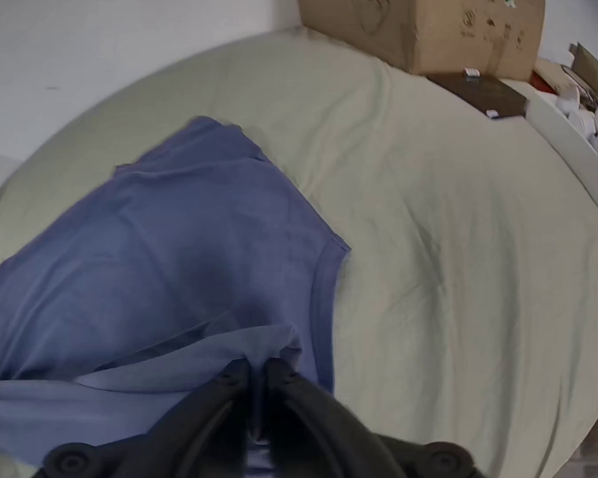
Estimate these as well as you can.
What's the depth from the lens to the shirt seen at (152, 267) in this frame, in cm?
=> approx. 21.5 centimeters
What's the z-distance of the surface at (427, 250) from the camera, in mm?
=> approx. 207 millimeters
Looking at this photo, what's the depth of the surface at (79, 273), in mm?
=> approx. 221 millimeters
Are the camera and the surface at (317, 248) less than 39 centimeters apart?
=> yes
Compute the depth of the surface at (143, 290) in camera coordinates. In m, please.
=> approx. 0.205 meters
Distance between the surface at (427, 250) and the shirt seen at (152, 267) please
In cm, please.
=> approx. 25.6 centimeters
